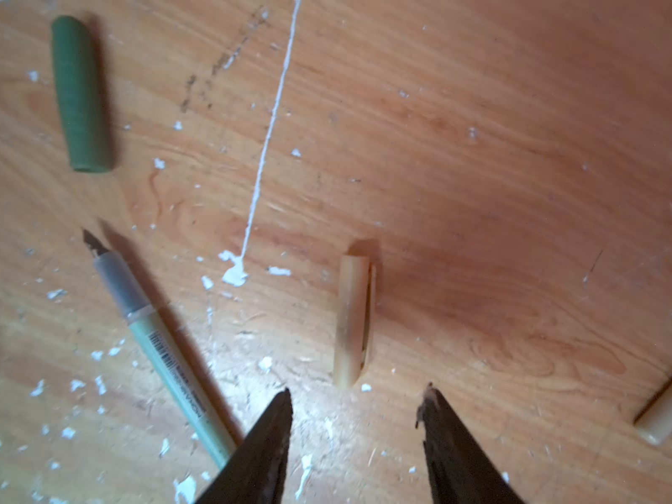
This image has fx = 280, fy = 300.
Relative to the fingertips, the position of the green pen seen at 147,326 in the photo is higher.
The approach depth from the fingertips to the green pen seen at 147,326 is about 0.037 m.
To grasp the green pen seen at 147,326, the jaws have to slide left.
